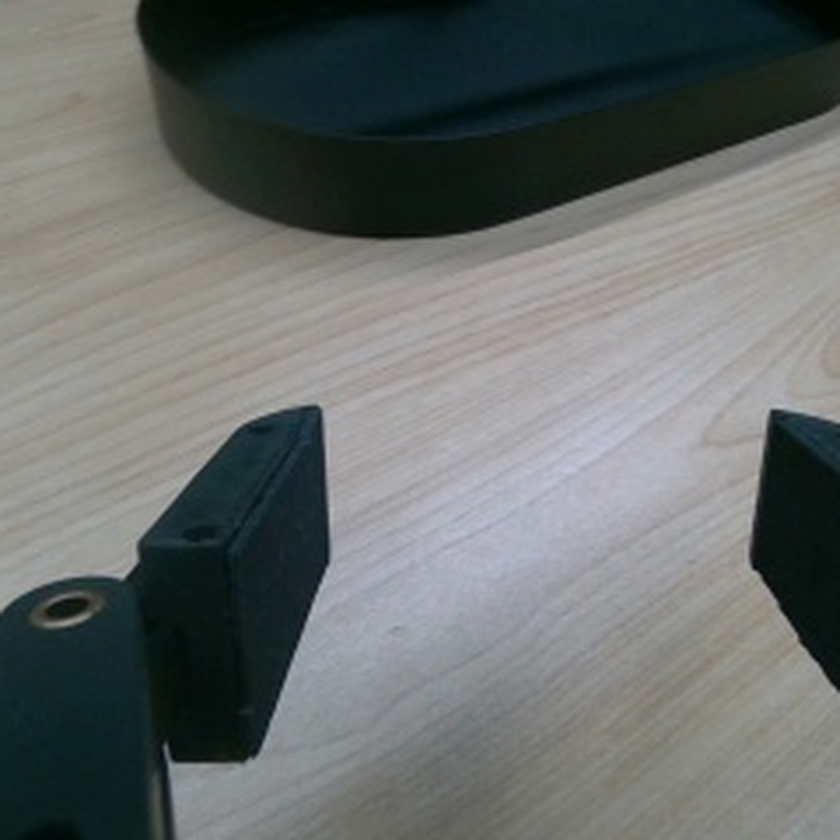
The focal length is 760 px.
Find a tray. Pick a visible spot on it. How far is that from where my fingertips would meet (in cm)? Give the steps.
Where the fingertips would meet: pixel (538, 463), depth ≈ 11.2 cm
Tray: pixel (425, 117), depth ≈ 26.3 cm
Ahead = object depth - fingertip depth = 26.3 - 11.2 = 15.1 cm
Right of the fingertips ≈ -2.5 cm
Down from the fingertips ≈ -11.2 cm
Total distance = √(ahead² + right² + down²) = √(15.1² + (-2.5)² + (-11.2)²) = 19.0 cm
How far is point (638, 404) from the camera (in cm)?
18.3
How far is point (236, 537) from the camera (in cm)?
7.1
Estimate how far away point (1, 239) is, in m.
0.20
